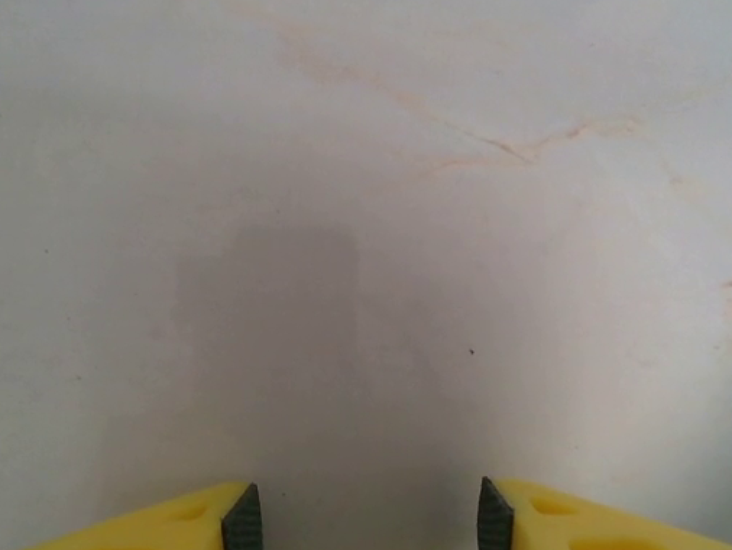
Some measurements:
1. Not the pixel distance, the real one: how far is point x=337, y=254 from point x=279, y=359? Report lengths in inches. Just the number.
0.8
2. Not the pixel distance, the real one: how far is point x=376, y=57 from point x=713, y=62? Report lengths in inches. Just the number.
2.5
3. Not the pixel distance, the real one: how far is point x=26, y=15 from point x=683, y=297? Report lengths in inches. Just the number.
4.7
4. Looking at this photo, what's the depth of point x=337, y=254? Report lengths in inches. Just the number.
3.6
5. Can you tell how far point x=653, y=22 is from the camera? Report lengths in inches. Just the number.
4.1
6. Tell me the distance from the viewpoint to point x=713, y=62. Report lengths in inches. Just the number.
4.1
